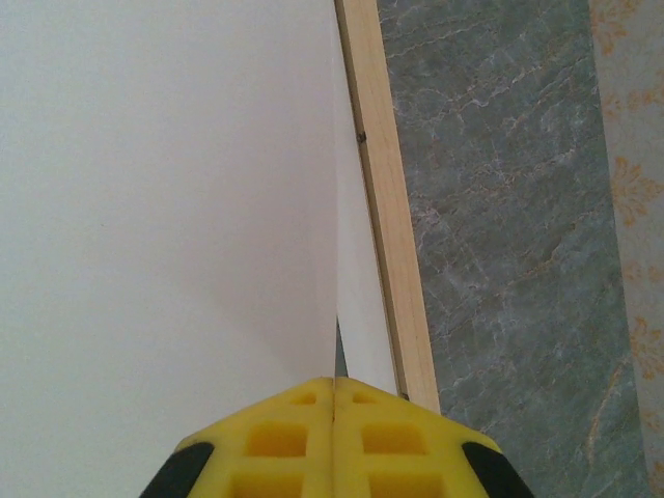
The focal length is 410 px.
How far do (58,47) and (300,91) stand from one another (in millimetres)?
102

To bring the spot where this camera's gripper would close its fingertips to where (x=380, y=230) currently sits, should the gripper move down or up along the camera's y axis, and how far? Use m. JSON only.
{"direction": "up", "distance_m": 0.042}

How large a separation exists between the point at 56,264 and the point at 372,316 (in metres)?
0.145

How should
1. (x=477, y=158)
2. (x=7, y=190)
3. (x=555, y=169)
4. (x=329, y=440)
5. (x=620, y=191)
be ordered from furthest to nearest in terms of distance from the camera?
(x=620, y=191) → (x=555, y=169) → (x=477, y=158) → (x=7, y=190) → (x=329, y=440)

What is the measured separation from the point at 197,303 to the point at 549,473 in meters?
0.268

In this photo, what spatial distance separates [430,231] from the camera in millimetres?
236

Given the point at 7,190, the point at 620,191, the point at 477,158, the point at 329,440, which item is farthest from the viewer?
the point at 620,191

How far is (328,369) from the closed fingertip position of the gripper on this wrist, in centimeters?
11.2

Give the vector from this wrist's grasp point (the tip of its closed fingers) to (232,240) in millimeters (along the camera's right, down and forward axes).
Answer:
(-48, -38, 94)

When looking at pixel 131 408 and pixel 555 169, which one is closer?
pixel 131 408

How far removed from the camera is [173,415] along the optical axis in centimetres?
18.3

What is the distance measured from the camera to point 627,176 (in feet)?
0.993

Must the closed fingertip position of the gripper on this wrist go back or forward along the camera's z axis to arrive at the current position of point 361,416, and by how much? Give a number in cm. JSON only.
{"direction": "back", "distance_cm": 2.1}

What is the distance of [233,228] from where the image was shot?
0.616 feet

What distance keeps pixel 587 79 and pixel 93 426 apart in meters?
0.356

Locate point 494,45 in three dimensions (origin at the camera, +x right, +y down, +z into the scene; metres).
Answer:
(0.097, -0.124, 0.248)

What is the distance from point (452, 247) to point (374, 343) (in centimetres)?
7.8

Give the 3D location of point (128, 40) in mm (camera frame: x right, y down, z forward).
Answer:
(-89, -88, 173)

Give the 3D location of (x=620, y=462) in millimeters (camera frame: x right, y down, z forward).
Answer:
(218, 166, 308)

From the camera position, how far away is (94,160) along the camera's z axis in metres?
0.170

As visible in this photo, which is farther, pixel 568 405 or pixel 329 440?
pixel 568 405

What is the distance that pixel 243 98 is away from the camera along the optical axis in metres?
0.186

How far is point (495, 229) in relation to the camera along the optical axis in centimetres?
25.4

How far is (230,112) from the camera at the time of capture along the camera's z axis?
0.185 m

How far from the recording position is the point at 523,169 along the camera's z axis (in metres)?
0.261

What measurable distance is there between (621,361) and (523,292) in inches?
4.57

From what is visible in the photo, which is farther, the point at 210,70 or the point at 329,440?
the point at 210,70
